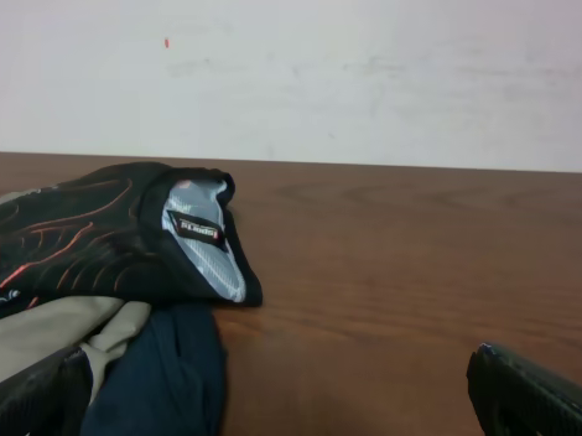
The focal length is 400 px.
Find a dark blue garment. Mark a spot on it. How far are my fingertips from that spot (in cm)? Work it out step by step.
Where the fingertips would meet: pixel (277, 366), depth: about 9.5 cm
Dark blue garment: pixel (156, 408), depth: about 22.5 cm
Ahead = object depth - fingertip depth = 22.5 - 9.5 = 13.0 cm
Right of the fingertips: about -7.0 cm
Down from the fingertips: about 7.0 cm
Distance = sqrt(ahead^2 + right^2 + down^2) = sqrt(13.0^2 + (-7.0)^2 + 7.0^2) = 16.3 cm
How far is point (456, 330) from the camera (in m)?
0.327
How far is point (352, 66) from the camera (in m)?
0.541
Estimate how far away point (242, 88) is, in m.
0.566
